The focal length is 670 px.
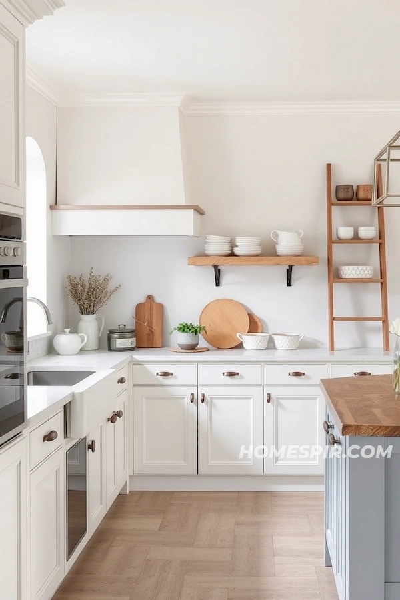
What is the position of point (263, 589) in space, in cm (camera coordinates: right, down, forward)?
(28, 131, 302)

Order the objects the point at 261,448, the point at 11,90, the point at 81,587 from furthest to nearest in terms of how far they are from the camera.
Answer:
the point at 261,448
the point at 81,587
the point at 11,90

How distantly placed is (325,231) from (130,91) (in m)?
1.65

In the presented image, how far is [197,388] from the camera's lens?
4.34 m

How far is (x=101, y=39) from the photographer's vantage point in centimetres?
340

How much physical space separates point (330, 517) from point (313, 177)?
8.32 feet

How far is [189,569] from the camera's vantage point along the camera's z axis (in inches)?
127

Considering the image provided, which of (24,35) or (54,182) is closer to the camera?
(24,35)

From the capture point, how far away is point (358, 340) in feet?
15.6

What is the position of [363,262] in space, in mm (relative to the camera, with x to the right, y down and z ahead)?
(1158, -267, 4746)

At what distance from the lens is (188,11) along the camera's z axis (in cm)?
303

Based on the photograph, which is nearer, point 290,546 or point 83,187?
point 290,546

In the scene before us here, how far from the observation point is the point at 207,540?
359 centimetres

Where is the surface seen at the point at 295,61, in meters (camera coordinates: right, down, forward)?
(0.53, -1.33, 3.74)

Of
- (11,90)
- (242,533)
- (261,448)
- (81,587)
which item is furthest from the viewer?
(261,448)

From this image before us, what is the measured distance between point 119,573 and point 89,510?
324 millimetres

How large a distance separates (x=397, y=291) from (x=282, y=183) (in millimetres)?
1110

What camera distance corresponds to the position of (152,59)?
373 cm

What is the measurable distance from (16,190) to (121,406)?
2046mm

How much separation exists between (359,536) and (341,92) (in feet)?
10.1

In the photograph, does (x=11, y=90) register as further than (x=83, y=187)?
No

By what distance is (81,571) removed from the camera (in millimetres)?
3203

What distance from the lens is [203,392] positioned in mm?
4340
